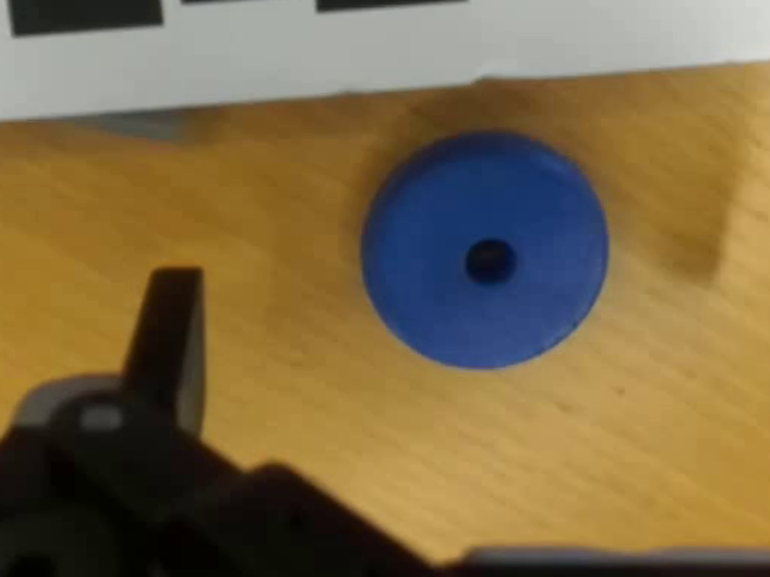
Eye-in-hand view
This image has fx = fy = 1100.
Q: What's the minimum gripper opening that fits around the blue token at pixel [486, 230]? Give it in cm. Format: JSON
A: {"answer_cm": 3.7}
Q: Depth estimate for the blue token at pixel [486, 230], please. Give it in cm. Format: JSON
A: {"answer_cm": 16.6}
